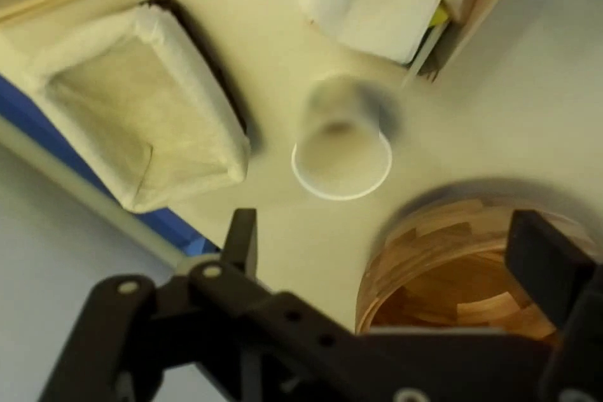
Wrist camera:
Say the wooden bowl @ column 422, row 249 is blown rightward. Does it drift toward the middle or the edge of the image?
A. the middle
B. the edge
B. the edge
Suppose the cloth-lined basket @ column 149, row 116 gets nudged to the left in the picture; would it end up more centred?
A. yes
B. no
B. no
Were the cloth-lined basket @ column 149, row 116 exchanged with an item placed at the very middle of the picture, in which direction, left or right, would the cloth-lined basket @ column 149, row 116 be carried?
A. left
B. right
B. right
